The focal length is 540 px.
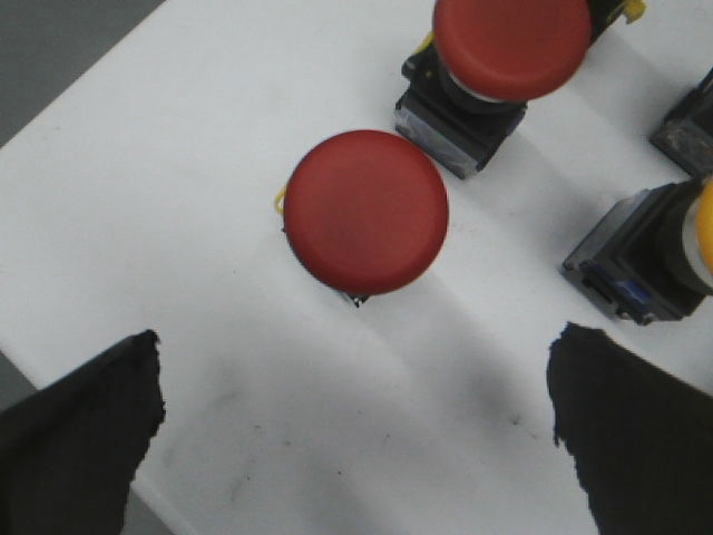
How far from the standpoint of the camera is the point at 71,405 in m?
0.074

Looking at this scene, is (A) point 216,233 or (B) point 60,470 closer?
(B) point 60,470

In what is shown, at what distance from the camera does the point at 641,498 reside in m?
0.077

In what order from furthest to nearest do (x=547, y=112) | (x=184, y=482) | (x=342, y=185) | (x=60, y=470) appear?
(x=547, y=112) → (x=184, y=482) → (x=342, y=185) → (x=60, y=470)

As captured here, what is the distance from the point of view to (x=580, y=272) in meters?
0.197

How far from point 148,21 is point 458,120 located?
12.5 cm

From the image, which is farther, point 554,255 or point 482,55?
point 554,255

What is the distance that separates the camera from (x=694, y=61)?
21.1 cm

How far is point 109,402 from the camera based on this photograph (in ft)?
0.273

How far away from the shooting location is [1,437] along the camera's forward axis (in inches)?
2.47

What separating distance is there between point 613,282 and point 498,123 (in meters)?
0.063

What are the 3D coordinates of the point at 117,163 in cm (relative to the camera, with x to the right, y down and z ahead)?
(-8.7, -2.9, 19.9)

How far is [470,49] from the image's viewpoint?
0.425 feet

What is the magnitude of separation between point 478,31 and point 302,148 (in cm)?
8.8

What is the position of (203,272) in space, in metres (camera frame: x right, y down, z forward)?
(-0.055, 0.011, 0.194)

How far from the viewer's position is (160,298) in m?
0.193

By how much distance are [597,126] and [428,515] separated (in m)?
0.152

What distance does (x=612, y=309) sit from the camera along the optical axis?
19.7cm

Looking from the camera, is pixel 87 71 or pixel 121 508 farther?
pixel 87 71

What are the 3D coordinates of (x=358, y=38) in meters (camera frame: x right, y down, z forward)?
(0.000, -0.078, 0.208)

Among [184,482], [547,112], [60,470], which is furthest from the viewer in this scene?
[547,112]

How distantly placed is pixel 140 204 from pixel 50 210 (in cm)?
3.1

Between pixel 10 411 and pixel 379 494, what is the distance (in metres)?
0.142
